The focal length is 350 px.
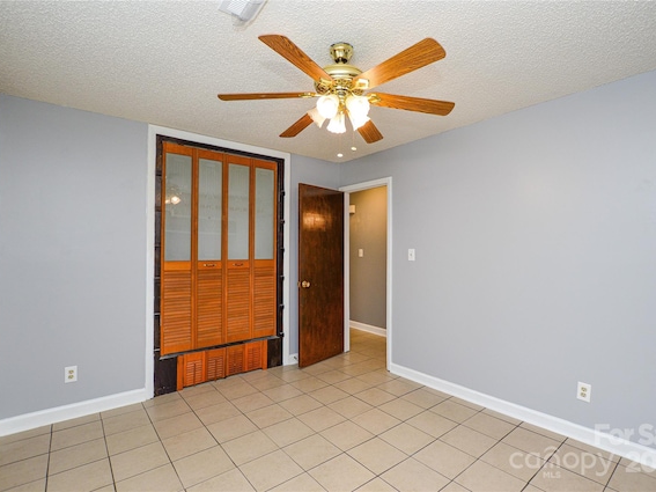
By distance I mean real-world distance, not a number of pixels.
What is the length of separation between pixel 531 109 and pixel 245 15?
220 centimetres

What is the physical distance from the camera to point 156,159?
10.5ft

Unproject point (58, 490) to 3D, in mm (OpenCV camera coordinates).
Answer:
(-1487, 1352, 1986)

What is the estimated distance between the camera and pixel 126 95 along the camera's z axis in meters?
2.59

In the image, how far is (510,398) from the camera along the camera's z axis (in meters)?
2.74

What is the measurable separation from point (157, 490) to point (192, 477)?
18 centimetres

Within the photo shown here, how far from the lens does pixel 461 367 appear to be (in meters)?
3.10

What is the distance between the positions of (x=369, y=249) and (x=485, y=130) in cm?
286

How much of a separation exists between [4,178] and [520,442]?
4.12 m

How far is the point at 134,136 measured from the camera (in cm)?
312

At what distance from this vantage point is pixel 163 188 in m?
3.24

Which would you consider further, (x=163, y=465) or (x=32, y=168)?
(x=32, y=168)

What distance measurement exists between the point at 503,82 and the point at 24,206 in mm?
3549

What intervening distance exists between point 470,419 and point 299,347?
1.86 meters

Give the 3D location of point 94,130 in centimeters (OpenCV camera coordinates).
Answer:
(-192, -96, 295)

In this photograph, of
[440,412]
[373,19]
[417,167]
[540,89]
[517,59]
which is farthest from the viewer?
[417,167]

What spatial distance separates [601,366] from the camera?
2.26 meters

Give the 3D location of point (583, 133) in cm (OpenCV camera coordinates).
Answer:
(181, -79, 235)

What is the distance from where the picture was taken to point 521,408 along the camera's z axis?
8.73 feet

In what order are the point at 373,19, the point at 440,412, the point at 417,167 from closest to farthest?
the point at 373,19
the point at 440,412
the point at 417,167

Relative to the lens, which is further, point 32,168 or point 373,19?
point 32,168

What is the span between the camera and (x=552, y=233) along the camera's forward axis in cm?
251

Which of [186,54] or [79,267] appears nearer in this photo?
[186,54]
